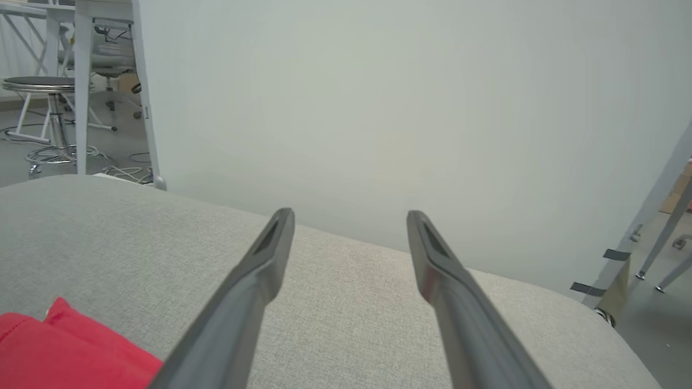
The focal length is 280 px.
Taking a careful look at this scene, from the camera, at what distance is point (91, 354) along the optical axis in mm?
212

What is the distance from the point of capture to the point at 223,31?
0.640 meters

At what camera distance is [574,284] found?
602 mm

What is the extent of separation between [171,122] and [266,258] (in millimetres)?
877

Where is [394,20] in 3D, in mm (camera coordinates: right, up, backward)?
(92, 330, -529)

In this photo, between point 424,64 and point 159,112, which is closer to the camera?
point 424,64

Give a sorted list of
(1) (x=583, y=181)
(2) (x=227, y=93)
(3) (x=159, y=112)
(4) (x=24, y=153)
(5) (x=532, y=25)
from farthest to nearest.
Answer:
(4) (x=24, y=153) > (3) (x=159, y=112) > (2) (x=227, y=93) > (1) (x=583, y=181) > (5) (x=532, y=25)

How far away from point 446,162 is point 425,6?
29.7 cm

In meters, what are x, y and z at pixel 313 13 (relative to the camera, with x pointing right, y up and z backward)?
(-0.065, 0.370, -0.567)

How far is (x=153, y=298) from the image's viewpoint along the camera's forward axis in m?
0.302

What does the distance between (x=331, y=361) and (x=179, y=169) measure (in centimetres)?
78.9

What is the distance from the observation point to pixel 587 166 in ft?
1.698

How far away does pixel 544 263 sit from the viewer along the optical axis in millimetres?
606

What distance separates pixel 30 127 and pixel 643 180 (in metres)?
3.320

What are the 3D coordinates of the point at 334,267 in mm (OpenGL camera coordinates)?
(-17, -104, -404)

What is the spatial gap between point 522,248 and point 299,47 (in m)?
0.644

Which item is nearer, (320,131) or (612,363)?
(612,363)

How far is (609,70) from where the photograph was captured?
45.7 cm

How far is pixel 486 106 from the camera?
534 mm

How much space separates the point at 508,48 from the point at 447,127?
167 millimetres

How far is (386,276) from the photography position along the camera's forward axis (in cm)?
40.9

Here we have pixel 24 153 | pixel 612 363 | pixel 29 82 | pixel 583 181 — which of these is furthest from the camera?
pixel 24 153

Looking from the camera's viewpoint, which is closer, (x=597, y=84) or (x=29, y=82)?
(x=597, y=84)
